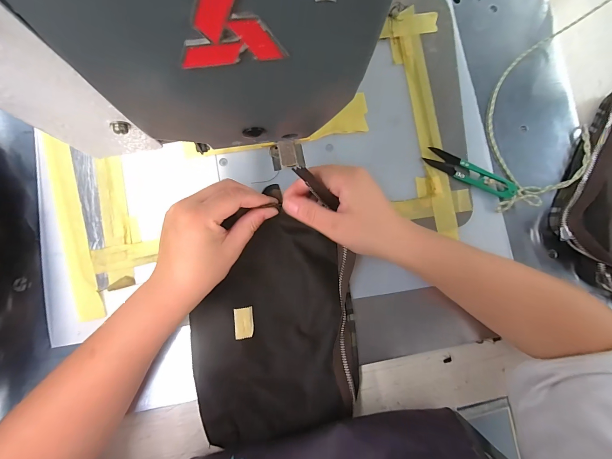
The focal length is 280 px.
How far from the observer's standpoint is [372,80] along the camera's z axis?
0.315m

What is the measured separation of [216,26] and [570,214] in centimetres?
38.4

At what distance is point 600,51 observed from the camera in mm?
376

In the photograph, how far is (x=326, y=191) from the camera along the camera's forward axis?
9.58 inches

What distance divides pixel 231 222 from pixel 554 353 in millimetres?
316

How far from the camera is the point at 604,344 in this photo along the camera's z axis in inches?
9.30

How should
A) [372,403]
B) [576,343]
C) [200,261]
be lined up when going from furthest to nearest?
[372,403], [576,343], [200,261]

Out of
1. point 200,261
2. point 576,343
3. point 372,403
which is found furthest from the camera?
point 372,403

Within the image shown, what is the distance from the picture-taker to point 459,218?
31.1 centimetres

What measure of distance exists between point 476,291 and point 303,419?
21.3 cm

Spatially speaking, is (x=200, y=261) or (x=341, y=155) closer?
(x=200, y=261)

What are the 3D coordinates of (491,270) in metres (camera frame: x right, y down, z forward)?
(0.175, 0.038, 0.264)

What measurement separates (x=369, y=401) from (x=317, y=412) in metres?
0.060

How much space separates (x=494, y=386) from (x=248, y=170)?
36.3 cm

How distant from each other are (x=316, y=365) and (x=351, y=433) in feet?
0.217

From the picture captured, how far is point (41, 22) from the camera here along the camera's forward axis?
0.264 feet

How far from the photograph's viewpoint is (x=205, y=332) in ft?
0.899

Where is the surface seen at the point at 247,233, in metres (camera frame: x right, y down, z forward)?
(-0.052, 0.004, 0.247)

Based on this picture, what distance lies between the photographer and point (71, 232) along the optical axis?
0.275 m

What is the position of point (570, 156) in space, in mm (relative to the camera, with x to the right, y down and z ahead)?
(312, -86, 329)

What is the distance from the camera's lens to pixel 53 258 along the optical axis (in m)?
0.275

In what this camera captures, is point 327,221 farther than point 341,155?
No

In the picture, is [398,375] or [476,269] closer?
[476,269]
